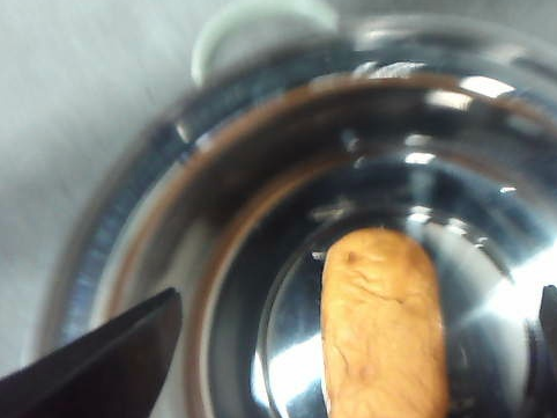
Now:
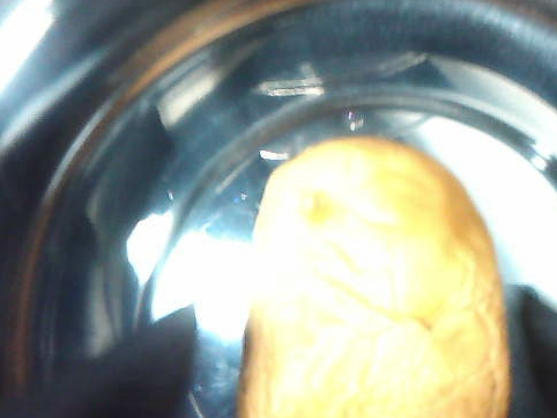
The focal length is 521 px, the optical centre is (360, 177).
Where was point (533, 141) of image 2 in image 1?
[461, 228]
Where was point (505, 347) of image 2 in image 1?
[435, 311]
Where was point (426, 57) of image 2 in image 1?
[401, 190]
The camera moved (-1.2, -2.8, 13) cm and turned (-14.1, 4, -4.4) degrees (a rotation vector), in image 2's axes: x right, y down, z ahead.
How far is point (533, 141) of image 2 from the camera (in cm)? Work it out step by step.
Same point in image 1: (461, 228)
Lens distortion: small
Without the rotation = (461, 228) rotated by (14.1, -4, 4.4) degrees = (425, 105)
Parallax in x = 425 − 533 = -108 px
Pixels from centre = 425 − 360 = 65 px
Depth = (focal length × move right − pixels from centre × move ahead) / parallax = (521 × (-1.2) − 65 × 13) / (-108) = (-625.2 − 845) / (-108) = -1470.2 / (-108) = 13.6 cm
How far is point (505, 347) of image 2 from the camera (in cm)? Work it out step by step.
Same point in image 1: (435, 311)
Lens distortion: small
Without the rotation = (435, 311) rotated by (14.1, -4, 4.4) degrees = (391, 183)
Parallax in y = 183 − 347 = -164 px
Pixels from centre = 183 − 177 = 6 px
Depth = (focal length × move down − pixels from centre × move ahead) / parallax = (521 × (-2.8) − 6 × 13) / (-164) = (-1458.8 − 78) / (-164) = -1536.8 / (-164) = 9.4 cm
